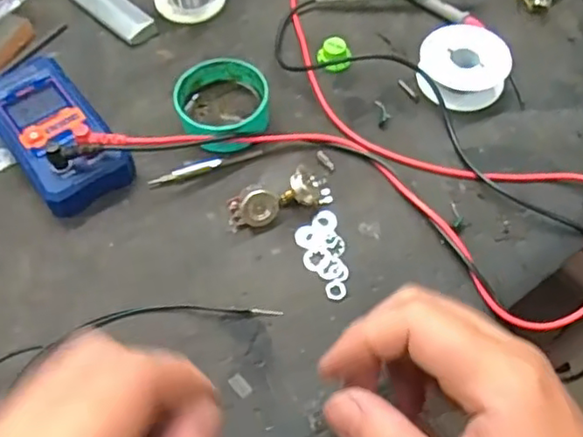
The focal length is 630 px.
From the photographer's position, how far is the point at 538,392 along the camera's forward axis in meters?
0.237

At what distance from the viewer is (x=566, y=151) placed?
1.356 ft

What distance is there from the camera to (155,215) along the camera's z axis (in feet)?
1.297

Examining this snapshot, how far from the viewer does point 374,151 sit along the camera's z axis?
1.356 ft

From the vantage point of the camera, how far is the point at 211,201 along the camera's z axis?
15.69 inches

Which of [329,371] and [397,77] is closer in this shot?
[329,371]

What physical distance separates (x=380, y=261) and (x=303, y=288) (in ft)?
0.163

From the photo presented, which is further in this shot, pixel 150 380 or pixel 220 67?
pixel 220 67

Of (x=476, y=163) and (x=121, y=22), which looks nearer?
(x=476, y=163)

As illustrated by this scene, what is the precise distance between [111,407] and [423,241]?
229 millimetres

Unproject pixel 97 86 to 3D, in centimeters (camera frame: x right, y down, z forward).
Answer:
(-13.8, -9.4, 45.5)

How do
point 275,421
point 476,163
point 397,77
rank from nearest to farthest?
point 275,421 < point 476,163 < point 397,77

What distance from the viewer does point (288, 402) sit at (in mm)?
333

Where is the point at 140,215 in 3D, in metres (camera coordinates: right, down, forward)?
(-0.094, -0.002, 0.396)

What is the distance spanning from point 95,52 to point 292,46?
0.146m

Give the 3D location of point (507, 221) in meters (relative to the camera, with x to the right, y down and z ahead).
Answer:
(0.135, 0.002, 0.385)

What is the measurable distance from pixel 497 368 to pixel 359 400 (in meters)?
0.057

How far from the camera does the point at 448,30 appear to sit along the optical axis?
0.442 metres

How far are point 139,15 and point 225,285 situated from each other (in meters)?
0.233

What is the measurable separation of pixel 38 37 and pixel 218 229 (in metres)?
0.225

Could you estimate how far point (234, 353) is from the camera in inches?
13.64

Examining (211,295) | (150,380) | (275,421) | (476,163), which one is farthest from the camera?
(476,163)

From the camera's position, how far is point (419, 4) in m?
0.485
